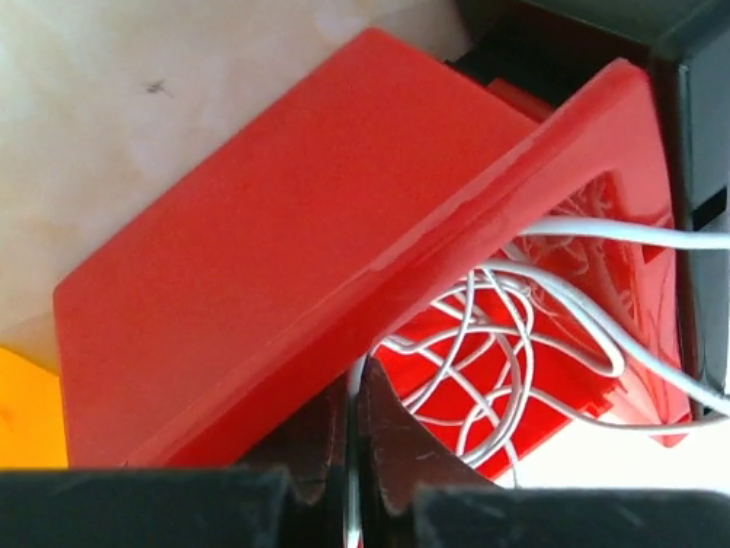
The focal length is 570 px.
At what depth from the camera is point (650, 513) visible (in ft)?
0.10

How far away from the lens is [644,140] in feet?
0.29

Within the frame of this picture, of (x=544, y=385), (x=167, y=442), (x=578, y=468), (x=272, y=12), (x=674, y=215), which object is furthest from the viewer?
(x=578, y=468)

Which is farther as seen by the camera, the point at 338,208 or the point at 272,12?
the point at 272,12

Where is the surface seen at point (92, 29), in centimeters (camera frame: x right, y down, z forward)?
(-5.5, -4.9, 11.3)

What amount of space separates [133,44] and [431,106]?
0.06m

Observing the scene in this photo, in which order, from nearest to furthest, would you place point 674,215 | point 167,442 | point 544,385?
point 167,442 < point 674,215 < point 544,385

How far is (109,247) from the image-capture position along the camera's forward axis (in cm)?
13.7

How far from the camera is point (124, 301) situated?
12.0 cm

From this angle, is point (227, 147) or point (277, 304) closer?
point (277, 304)

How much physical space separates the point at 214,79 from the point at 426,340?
0.334ft

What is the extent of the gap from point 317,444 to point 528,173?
51 mm

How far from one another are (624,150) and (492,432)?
13.2 cm

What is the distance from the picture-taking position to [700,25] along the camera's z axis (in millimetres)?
83

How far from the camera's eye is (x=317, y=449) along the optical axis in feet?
0.28

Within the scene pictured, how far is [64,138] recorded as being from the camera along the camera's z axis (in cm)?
12.2

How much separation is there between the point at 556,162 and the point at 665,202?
0.03 m

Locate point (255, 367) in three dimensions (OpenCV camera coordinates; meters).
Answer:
(-0.016, 0.014, 0.082)

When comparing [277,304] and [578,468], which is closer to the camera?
[277,304]

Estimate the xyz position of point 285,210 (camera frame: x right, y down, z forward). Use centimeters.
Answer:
(-1.5, -1.2, 11.1)

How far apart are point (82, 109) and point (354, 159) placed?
0.199 feet

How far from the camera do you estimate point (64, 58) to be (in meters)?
0.11

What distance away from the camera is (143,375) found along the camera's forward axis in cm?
10.3
